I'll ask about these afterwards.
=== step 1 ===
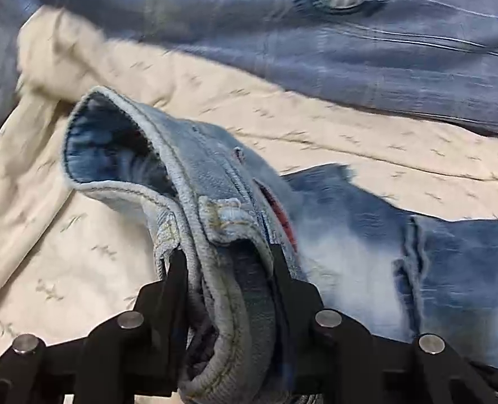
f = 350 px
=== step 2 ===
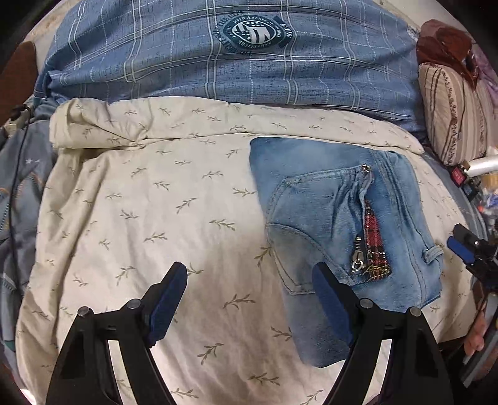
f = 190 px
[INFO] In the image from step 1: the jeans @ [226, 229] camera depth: 9.9 centimeters
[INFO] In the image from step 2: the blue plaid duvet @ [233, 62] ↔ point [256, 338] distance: 43.1 centimeters
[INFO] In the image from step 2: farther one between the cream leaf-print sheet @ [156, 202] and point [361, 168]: The cream leaf-print sheet @ [156, 202]
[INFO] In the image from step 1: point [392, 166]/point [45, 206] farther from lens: Point [392, 166]
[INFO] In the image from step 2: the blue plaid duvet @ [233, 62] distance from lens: 28.8 centimeters
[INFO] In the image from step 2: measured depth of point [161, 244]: 17.9 centimeters
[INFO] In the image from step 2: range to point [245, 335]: 13.8 centimeters
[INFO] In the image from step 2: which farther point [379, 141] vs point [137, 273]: Point [379, 141]
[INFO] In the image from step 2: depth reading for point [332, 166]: 17.3 centimeters
